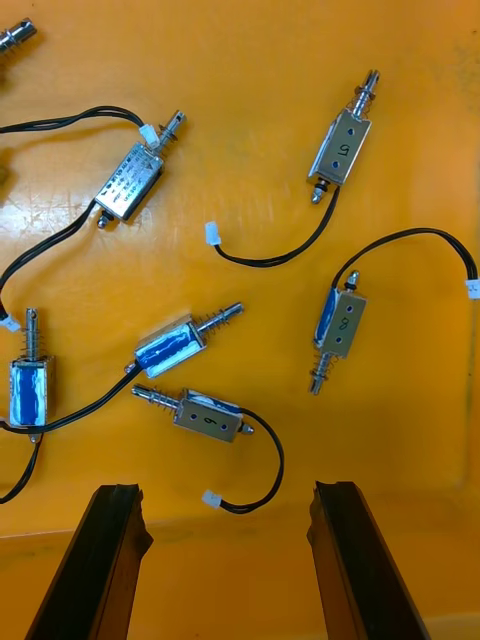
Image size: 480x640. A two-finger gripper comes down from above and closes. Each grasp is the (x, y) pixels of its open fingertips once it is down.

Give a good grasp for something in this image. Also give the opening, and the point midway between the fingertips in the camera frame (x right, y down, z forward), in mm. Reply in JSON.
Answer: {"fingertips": [[171, 437], [201, 369]], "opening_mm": 37, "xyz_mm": [-21, 45, 189]}

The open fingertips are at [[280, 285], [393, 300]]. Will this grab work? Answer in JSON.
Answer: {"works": true}

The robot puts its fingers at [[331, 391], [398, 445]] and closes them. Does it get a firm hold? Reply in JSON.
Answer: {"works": false, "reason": "misses"}

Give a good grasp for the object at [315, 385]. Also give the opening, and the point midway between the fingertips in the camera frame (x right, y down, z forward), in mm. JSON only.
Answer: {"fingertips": [[292, 324], [365, 338]], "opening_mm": 38, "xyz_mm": [48, 10, 189]}

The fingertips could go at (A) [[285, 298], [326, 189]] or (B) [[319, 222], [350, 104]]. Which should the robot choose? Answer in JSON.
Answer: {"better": "B", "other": "finger_hits_object"}

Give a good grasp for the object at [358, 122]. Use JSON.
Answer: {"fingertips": [[292, 144], [362, 182]]}

